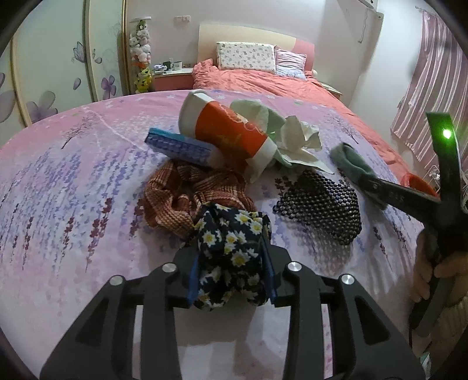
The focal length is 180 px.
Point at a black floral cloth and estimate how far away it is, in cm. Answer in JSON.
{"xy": [228, 238], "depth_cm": 9.2}
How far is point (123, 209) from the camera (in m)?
0.156
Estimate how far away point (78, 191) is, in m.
0.160
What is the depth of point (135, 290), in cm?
6.2
